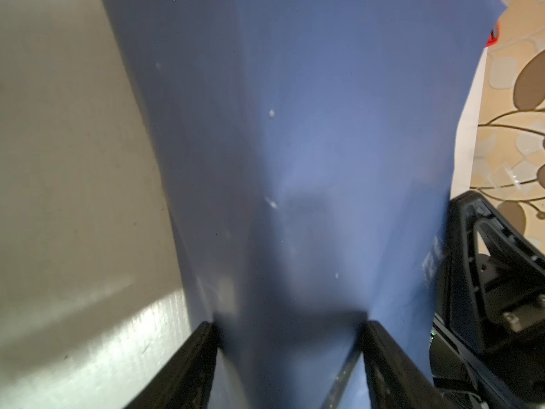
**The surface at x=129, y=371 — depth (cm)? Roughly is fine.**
11cm

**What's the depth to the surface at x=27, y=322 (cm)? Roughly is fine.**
9cm

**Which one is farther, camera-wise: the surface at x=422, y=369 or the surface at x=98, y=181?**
the surface at x=422, y=369

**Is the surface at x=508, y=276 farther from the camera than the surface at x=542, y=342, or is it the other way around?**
the surface at x=508, y=276

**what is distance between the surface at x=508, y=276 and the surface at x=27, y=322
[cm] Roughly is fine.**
26cm

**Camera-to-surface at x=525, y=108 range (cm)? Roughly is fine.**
45cm

